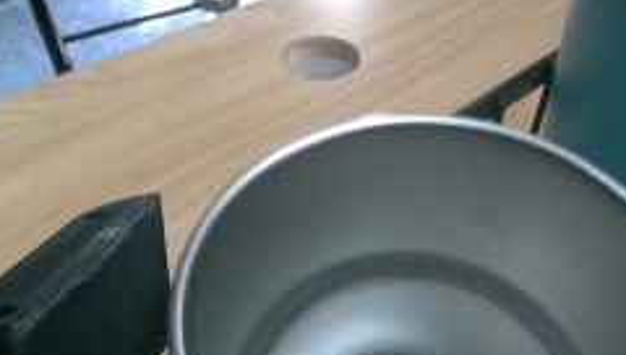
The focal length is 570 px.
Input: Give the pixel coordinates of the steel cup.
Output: (436,324)
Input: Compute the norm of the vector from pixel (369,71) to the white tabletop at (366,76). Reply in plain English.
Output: I can't find the white tabletop in this picture.
